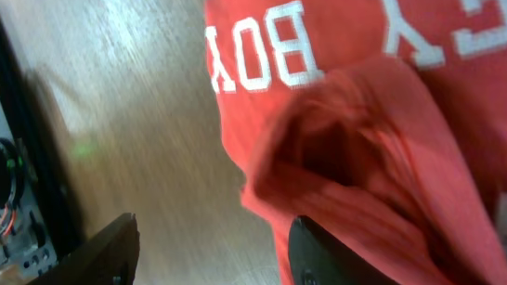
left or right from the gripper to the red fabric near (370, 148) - Right.
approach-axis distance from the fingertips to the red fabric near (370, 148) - 4 cm.
